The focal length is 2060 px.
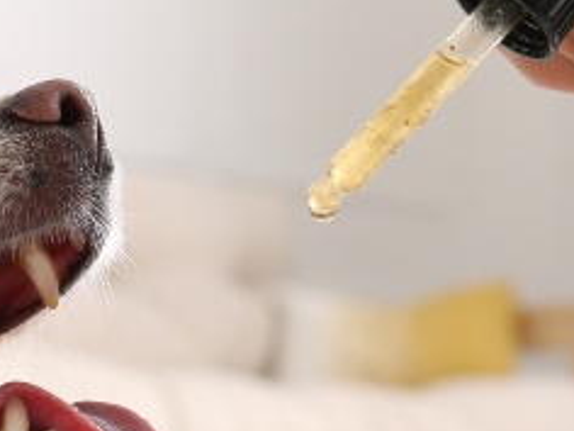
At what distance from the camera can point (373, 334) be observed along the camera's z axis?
5788mm

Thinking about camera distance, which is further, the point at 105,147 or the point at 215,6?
the point at 215,6

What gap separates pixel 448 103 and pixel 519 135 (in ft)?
0.90

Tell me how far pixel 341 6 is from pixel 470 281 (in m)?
1.11

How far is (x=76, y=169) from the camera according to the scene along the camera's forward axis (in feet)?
4.82

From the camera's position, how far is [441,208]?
7.30 m

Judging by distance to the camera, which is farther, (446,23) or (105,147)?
(446,23)

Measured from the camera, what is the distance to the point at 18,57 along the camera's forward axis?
5894 mm

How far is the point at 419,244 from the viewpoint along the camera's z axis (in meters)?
7.21

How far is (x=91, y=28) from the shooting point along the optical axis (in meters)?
6.14

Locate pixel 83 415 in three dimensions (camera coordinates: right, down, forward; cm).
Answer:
(-14, 14, 143)

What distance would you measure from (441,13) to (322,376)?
7.12 ft

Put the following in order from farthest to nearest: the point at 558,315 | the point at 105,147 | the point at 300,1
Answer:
the point at 300,1 → the point at 558,315 → the point at 105,147

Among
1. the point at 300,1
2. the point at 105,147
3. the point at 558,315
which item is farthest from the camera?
the point at 300,1

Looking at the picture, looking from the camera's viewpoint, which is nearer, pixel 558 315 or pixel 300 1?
pixel 558 315

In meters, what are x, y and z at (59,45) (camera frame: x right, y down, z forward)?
(-0.67, -0.50, 6.04)

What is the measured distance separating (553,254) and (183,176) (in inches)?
77.0

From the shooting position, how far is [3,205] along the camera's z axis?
1435 millimetres

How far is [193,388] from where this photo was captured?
14.5 ft

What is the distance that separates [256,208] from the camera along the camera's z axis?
605cm

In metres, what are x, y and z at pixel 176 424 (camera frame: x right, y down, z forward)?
(-0.23, 0.44, 4.30)

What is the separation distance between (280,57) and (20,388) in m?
5.45

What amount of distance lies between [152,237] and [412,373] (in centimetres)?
83
